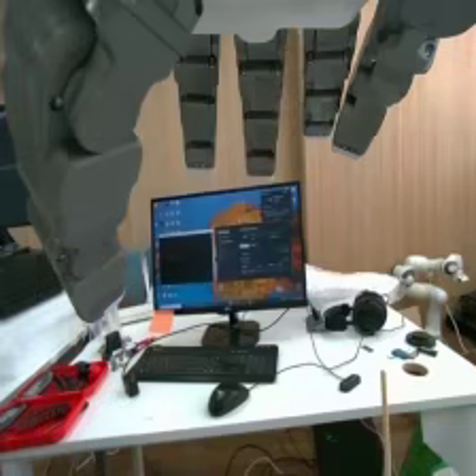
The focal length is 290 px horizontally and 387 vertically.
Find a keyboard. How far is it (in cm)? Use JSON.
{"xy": [258, 364], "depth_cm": 83.1}
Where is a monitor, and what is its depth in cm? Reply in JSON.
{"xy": [226, 251], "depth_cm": 102.7}
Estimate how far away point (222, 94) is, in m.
2.568
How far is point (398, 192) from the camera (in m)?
2.503
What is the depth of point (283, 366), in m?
0.839
